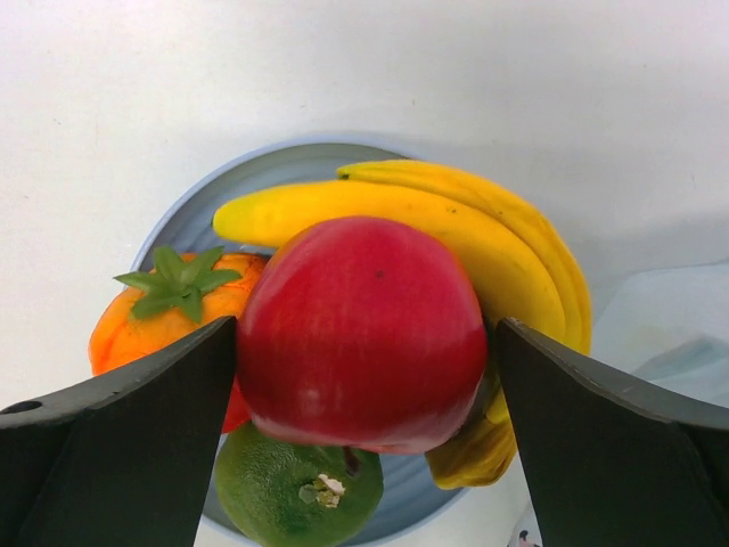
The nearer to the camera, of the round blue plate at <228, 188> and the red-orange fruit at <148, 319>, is the red-orange fruit.
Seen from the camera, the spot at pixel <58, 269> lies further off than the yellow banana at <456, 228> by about 4.7 cm.
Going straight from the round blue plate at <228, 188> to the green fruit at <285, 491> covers 13.0 cm.
